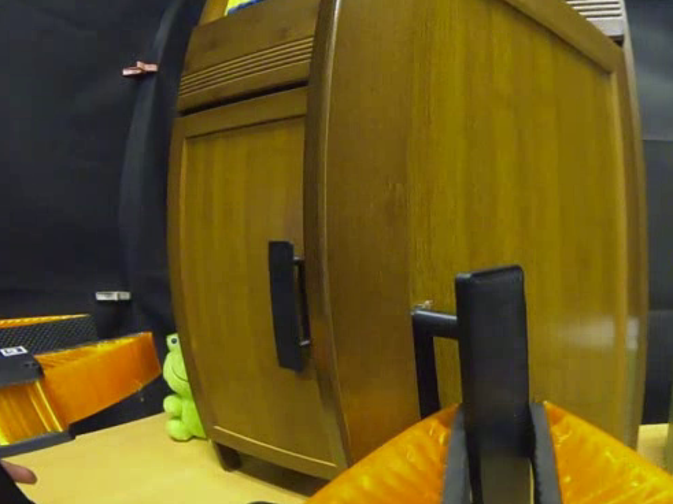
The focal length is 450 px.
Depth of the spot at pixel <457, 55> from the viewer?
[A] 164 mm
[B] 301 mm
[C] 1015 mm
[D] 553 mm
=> [A] 164 mm
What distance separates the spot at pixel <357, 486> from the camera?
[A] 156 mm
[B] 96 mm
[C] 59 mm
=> [B] 96 mm
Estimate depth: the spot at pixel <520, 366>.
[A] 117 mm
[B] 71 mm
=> [A] 117 mm
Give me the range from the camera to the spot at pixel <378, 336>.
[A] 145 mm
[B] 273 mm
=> [A] 145 mm
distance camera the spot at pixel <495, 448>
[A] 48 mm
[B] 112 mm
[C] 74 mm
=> [B] 112 mm
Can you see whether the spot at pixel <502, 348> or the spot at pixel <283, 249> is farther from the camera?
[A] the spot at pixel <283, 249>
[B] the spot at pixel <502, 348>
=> [A] the spot at pixel <283, 249>
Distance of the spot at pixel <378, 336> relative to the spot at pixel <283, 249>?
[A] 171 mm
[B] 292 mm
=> [B] 292 mm
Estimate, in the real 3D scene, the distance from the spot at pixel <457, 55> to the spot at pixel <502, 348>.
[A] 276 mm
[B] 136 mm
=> [B] 136 mm
